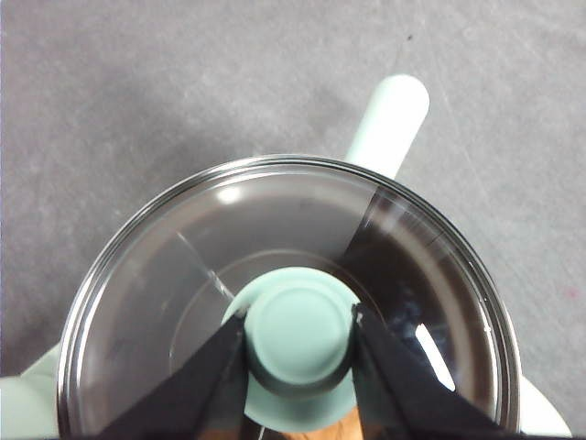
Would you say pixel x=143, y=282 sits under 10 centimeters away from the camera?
No.
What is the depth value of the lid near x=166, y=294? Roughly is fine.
16 centimeters.
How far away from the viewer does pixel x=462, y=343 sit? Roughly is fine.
15 centimeters.
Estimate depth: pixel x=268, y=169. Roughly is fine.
16 centimeters.
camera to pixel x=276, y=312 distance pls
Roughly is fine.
11 centimeters.
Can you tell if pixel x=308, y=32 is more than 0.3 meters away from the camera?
Yes.
